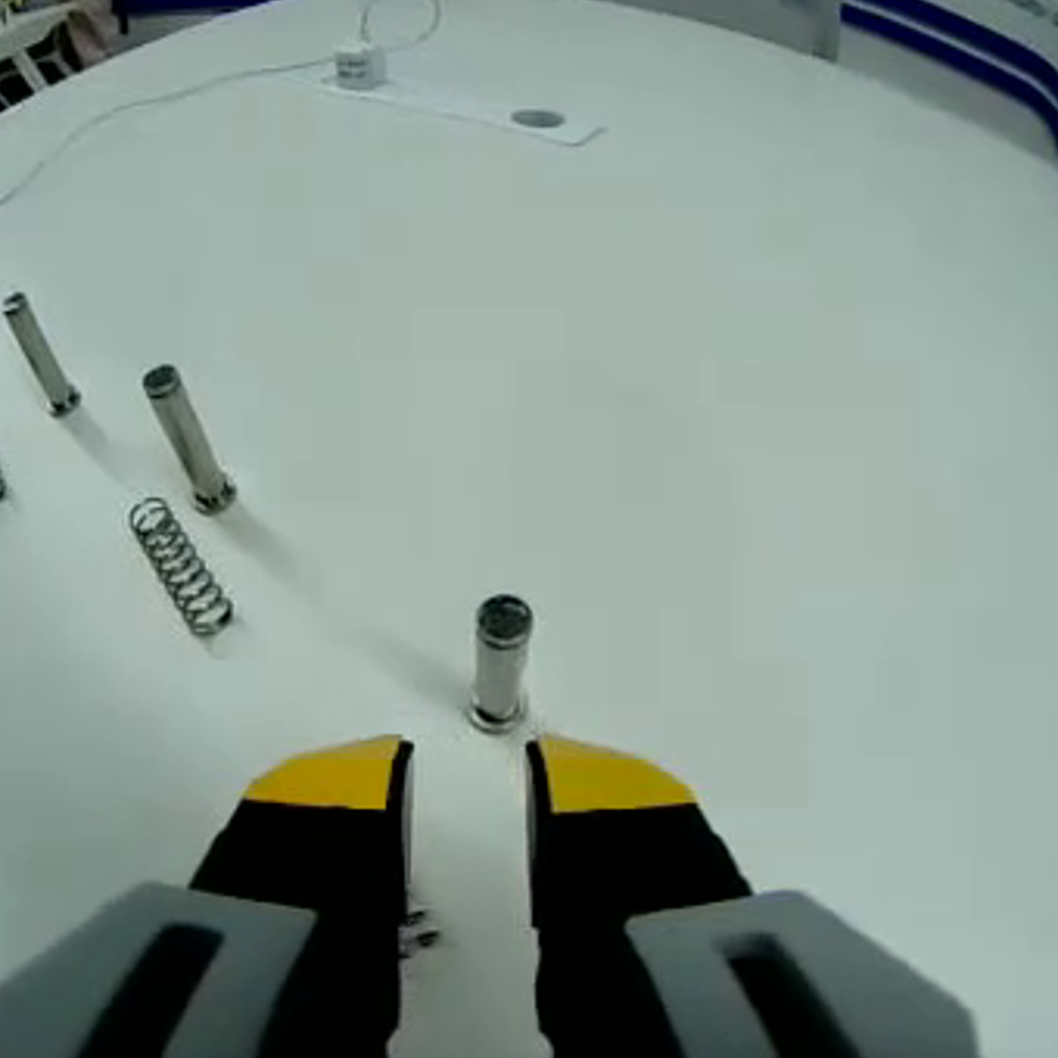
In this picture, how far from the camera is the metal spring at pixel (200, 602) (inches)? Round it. 7
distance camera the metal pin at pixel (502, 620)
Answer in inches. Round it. 5
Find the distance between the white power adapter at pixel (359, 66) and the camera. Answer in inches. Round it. 19
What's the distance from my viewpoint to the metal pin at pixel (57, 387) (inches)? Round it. 9
